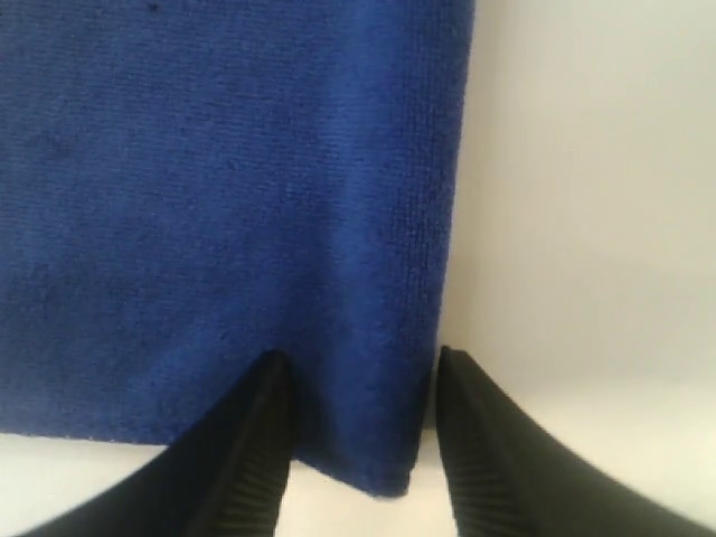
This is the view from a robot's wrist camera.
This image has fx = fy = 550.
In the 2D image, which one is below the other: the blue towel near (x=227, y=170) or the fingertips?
the fingertips
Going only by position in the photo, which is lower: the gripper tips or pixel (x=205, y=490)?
pixel (x=205, y=490)
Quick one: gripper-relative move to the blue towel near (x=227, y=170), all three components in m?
0.029 meters left; 0.046 meters up; 0.013 meters forward
